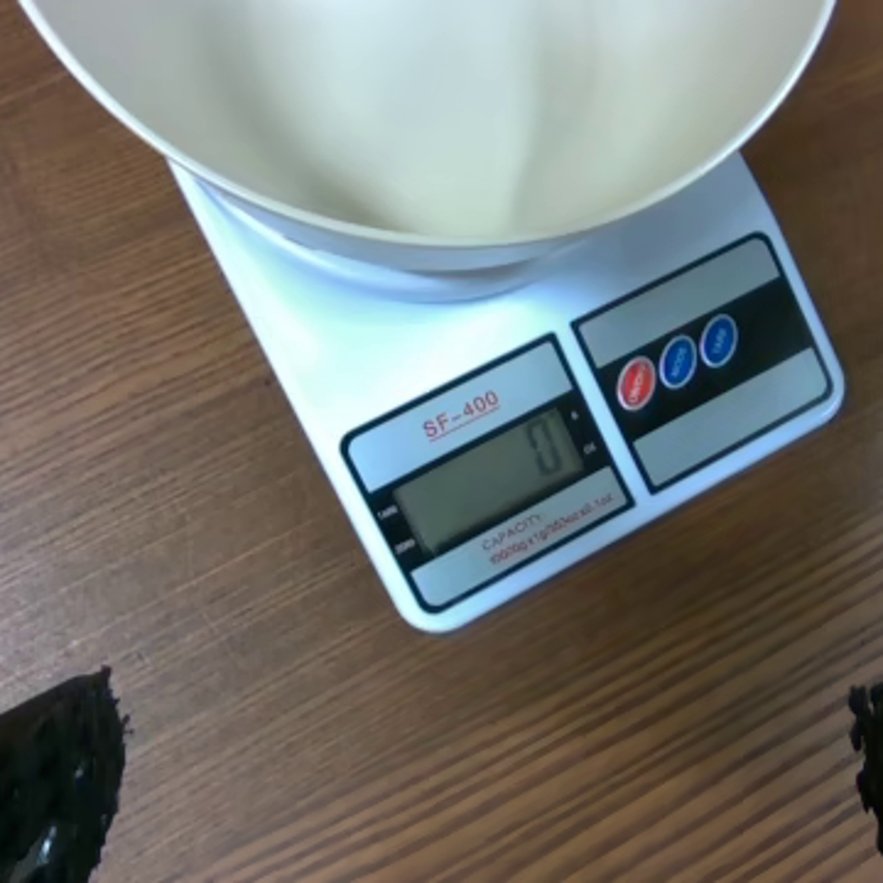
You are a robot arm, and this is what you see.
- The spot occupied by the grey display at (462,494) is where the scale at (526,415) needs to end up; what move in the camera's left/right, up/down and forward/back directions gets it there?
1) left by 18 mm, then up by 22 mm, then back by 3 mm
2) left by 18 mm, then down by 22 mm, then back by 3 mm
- 2
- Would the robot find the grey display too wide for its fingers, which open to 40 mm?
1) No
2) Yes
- 1
